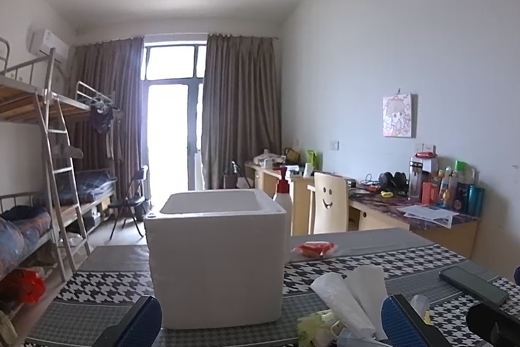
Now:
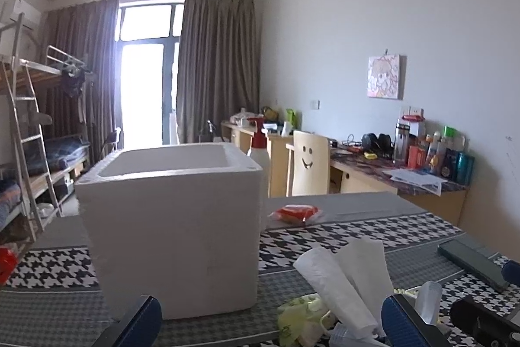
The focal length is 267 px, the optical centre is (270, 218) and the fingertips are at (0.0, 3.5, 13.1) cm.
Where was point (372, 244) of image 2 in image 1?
[373, 268]
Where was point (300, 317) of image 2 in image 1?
[314, 325]
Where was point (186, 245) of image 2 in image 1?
[227, 269]
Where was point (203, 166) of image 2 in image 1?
[238, 209]
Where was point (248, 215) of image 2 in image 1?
[274, 249]
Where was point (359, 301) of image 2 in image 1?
[361, 312]
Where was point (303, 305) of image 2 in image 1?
[317, 317]
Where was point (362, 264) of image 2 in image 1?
[365, 285]
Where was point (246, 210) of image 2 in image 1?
[272, 245]
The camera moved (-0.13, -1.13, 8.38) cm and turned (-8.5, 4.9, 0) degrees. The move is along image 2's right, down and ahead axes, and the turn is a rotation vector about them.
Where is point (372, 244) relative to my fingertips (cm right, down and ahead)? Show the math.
Same point in image 1: (373, 268)
Lens distortion: too large to triangulate
Estimated depth ≈ 28.7 cm
Right of the camera ≈ 11.5 cm
Down from the camera ≈ 2.9 cm
From the fingertips = (right, down, depth) − fingertips = (11.5, 2.9, 28.7) − (0.0, 3.5, 13.1) = (11.5, -0.6, 15.6) cm
Between the fingers? no
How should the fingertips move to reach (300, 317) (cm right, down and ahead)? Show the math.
Same point in image 1: (314, 325)
Lens distortion: too large to triangulate
Estimated depth ≈ 24.7 cm
Right of the camera ≈ 2.8 cm
Down from the camera ≈ 9.6 cm
From the fingertips = (right, down, depth) − fingertips = (2.8, 9.6, 24.7) − (0.0, 3.5, 13.1) = (2.8, 6.1, 11.6) cm
Between the fingers? no
